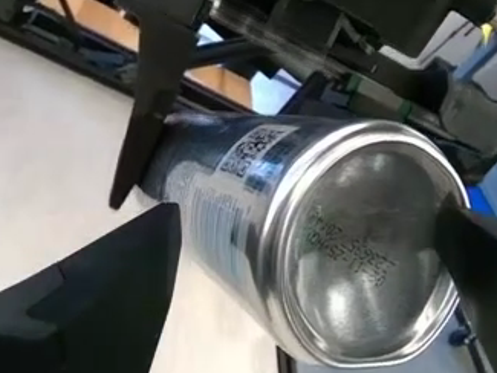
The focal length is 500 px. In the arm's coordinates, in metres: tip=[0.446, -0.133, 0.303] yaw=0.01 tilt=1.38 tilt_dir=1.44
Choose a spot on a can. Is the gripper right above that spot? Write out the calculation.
Can: pixel (306, 193)
Going straight down, the gripper lands at: (314, 222)
Gap right in the picture ≈ -0.010 m
Gap up in the picture ≈ -0.007 m (as if seen from straight overhead; perspective puts the point's pixel above the landing spot)
Picture right, in the arm's axes = (cos(yaw), sin(yaw)) = (cos(0.01), sin(0.01)) = (1.000, 0.010)
Picture up, in the arm's axes = (-sin(yaw), cos(yaw)) = (-0.010, 1.000)
Move = gap right × picture right + gap up × picture up = -0.010 × (1.000, 0.010) + (-0.007) × (-0.010, 1.000) = (-0.010, -0.007) m
Target = tip + move = (0.446, -0.133) + (-0.010, -0.007) = (0.436, -0.140) m
Length of the move = √((-0.010)² + (-0.007)²) = 0.012 m
Lined up (within 0.02 m)? 0.012 < 0.02, so yes
